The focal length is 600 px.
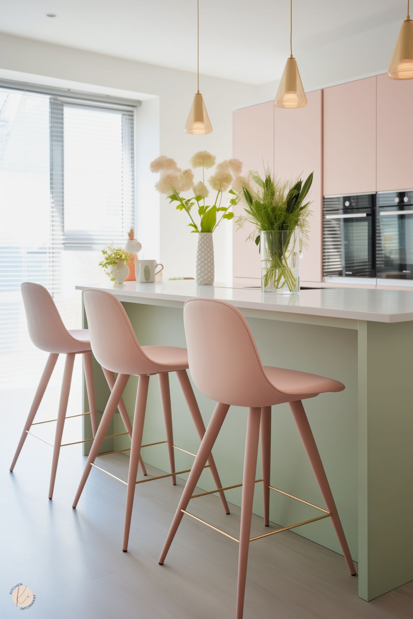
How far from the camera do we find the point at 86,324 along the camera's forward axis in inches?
136

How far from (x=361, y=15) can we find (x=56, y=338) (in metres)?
3.35

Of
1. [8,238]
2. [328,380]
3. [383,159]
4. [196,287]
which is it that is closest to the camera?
[328,380]

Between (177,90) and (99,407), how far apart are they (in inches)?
138

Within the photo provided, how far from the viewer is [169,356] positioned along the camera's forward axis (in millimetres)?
2408

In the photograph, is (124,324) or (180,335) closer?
(124,324)

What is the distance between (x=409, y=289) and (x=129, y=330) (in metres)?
2.50

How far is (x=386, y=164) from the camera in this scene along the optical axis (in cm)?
414

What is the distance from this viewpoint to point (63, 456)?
332cm

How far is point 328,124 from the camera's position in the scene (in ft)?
14.8

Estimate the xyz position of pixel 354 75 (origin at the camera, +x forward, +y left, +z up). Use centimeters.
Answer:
(500, -123, 194)

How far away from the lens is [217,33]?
4.74 meters

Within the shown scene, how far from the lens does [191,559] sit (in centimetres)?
215

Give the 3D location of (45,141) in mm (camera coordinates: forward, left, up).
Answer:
(5328, 1419, 1488)

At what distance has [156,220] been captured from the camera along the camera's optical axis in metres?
5.71

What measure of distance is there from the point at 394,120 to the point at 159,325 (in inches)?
87.3

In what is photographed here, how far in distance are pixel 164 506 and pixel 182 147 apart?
3.95m

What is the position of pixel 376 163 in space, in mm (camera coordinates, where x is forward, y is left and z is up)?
(4211, -1186, 1023)

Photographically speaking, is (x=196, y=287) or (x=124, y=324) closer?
(x=124, y=324)

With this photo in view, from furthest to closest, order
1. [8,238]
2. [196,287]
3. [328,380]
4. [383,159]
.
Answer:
[8,238], [383,159], [196,287], [328,380]

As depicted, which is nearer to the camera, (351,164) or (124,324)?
(124,324)

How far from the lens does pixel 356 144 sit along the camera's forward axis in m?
4.32

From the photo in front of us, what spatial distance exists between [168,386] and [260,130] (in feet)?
10.2
